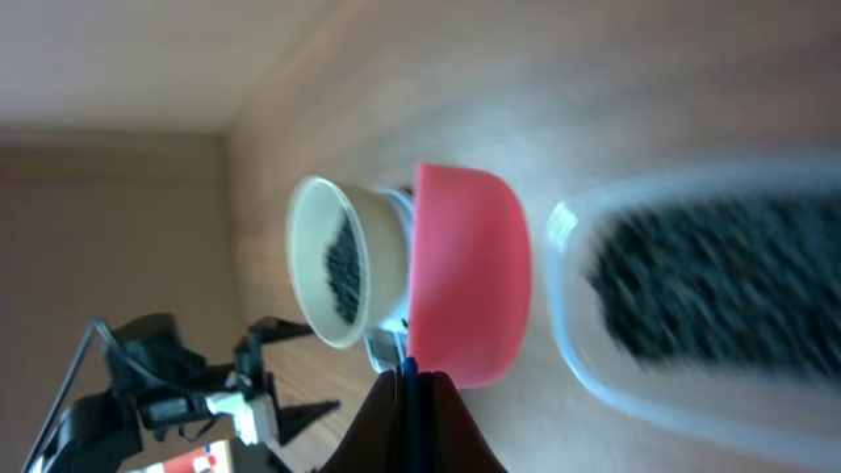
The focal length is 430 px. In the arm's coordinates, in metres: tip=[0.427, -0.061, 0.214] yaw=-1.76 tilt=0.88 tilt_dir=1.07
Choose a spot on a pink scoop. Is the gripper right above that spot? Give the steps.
Pink scoop: pixel (463, 256)
Where the gripper would land: (700, 259)
Gap right in the picture ≈ -0.016 m
Gap up in the picture ≈ 0.022 m
Picture right, in the arm's axes = (cos(yaw), sin(yaw)) = (cos(-1.76), sin(-1.76)) = (-0.188, -0.982)
Picture up, in the arm's axes = (-sin(yaw), cos(yaw)) = (0.982, -0.188)
Move = gap right × picture right + gap up × picture up = -0.016 × (-0.188, -0.982) + 0.022 × (0.982, -0.188) = (0.025, 0.012) m
Target = tip + move = (0.427, -0.061) + (0.025, 0.012) = (0.452, -0.049) m
Length of the move = √(0.025² + 0.012²) = 0.028 m
Lined up (within 0.02 m)? 0.028 ≥ 0.02, so no
